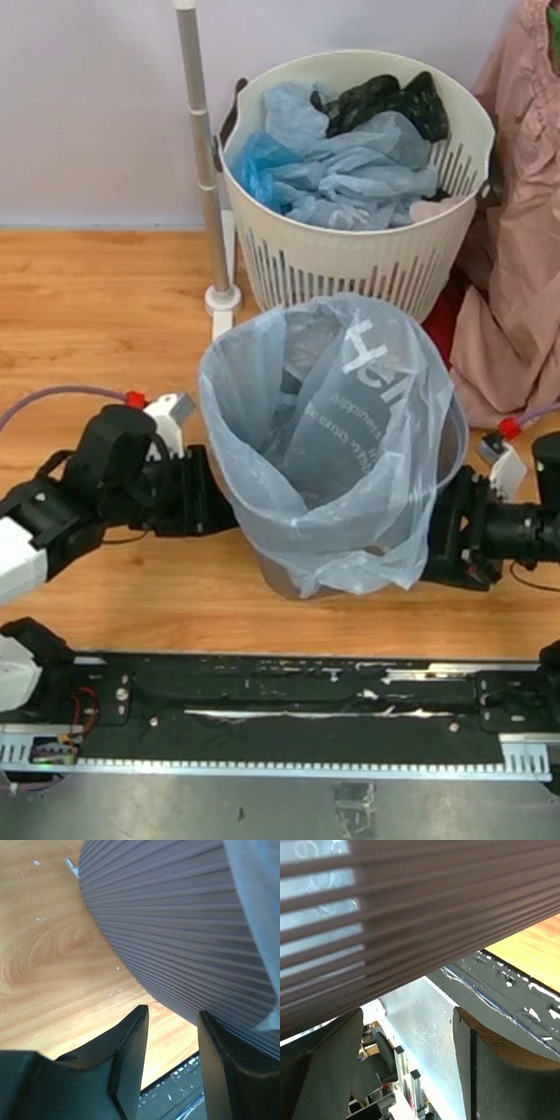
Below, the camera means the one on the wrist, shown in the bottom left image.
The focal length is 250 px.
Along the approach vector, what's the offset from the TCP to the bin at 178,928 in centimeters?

0.9cm

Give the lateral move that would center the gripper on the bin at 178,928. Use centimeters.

right: 0.3cm

